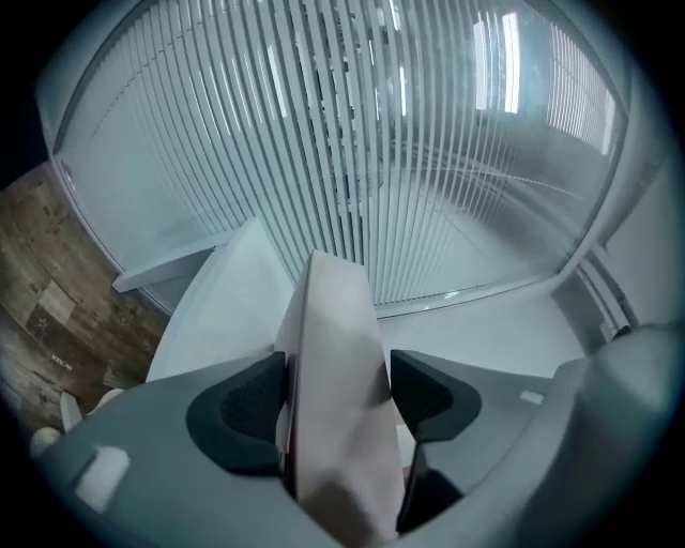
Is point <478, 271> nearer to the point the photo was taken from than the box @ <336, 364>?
No.
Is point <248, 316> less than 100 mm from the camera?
No.
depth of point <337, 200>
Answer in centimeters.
31.9 cm.
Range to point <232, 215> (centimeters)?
30.5 cm.
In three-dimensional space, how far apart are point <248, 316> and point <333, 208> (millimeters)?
261 mm.
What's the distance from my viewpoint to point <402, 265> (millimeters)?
483 mm.
